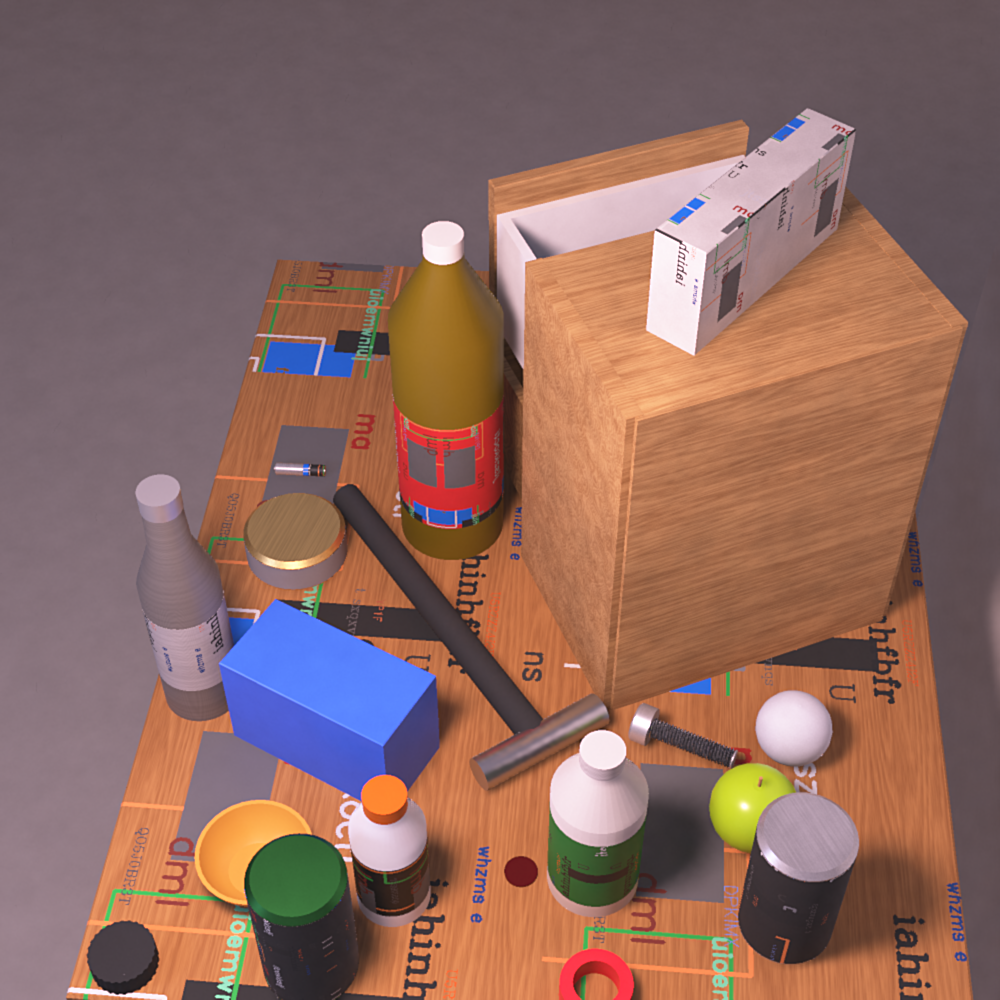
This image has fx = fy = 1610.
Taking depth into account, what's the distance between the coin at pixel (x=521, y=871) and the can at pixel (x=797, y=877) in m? 0.22 m.
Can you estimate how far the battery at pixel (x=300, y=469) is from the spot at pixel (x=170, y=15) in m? 2.39 m.
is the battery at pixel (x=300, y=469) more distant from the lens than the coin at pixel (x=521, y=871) Yes.
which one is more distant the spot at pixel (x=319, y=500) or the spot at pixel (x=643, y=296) The spot at pixel (x=319, y=500).
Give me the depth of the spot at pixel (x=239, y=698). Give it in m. 1.19 m.
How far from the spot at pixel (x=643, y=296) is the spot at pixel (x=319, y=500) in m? 0.38 m.
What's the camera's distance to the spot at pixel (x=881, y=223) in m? 3.01 m.
